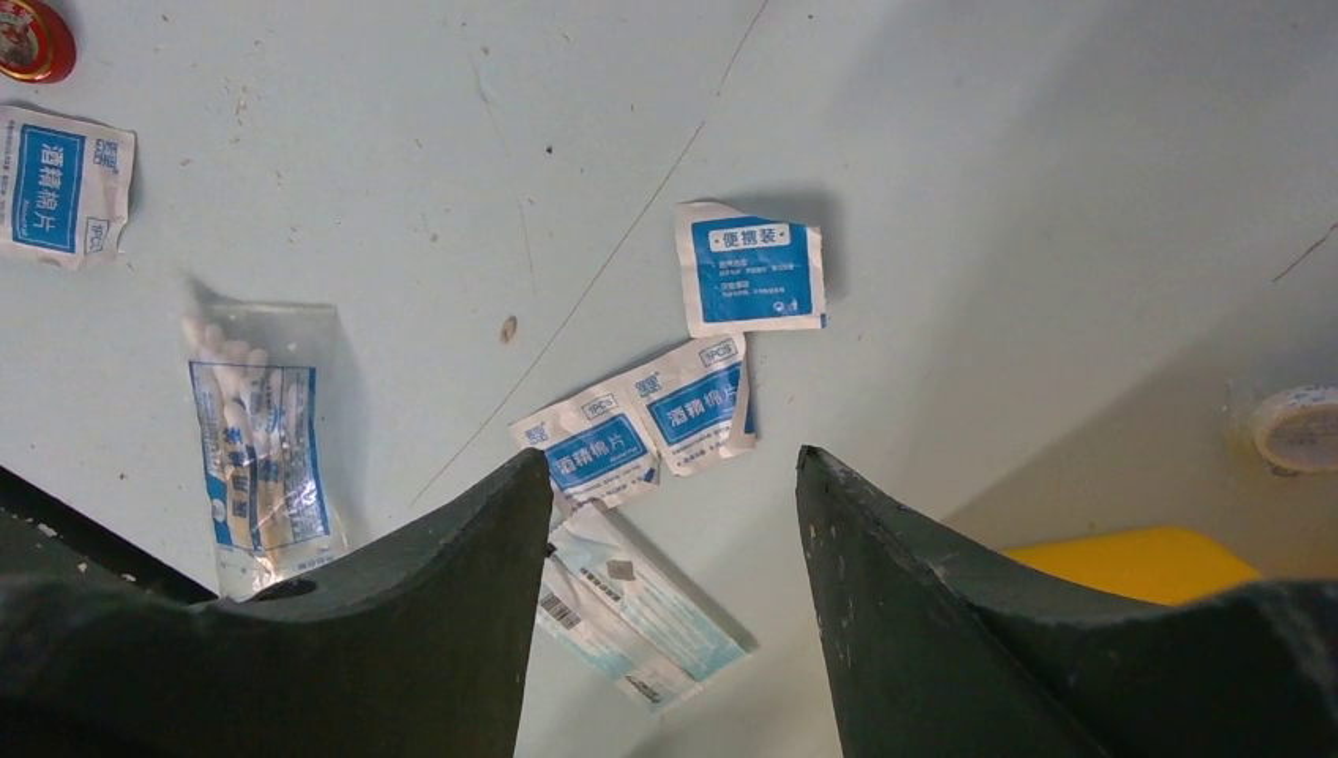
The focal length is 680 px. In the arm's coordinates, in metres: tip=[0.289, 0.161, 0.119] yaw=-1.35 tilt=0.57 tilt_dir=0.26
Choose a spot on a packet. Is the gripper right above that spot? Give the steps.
Packet: at (67, 166)
Going straight down, the gripper lands at: (680, 340)
Error right in the picture ≈ -0.208 m
Error up in the picture ≈ 0.061 m
Picture right, in the arm's axes = (cos(yaw), sin(yaw)) = (cos(-1.35), sin(-1.35)) = (0.219, -0.976)
Picture up, in the arm's axes = (-sin(yaw), cos(yaw)) = (0.976, 0.219)
Move = error right × picture right + error up × picture up = -0.208 × (0.219, -0.976) + 0.061 × (0.976, 0.219) = (0.014, 0.216) m
Target = tip + move = (0.289, 0.161) + (0.014, 0.216) = (0.303, 0.377) m
Distance to move = √(0.014² + 0.216²) = 0.216 m
Lined up (within 0.02 m)? 0.216 ≥ 0.02, so no
